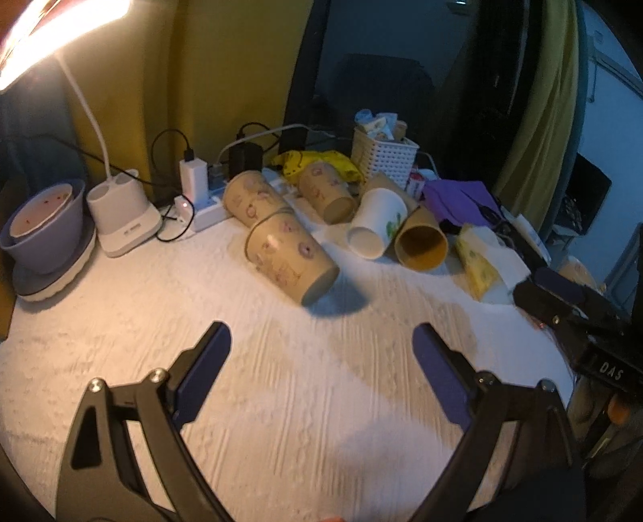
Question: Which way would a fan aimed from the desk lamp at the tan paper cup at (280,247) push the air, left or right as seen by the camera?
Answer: right

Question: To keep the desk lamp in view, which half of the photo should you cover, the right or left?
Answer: right

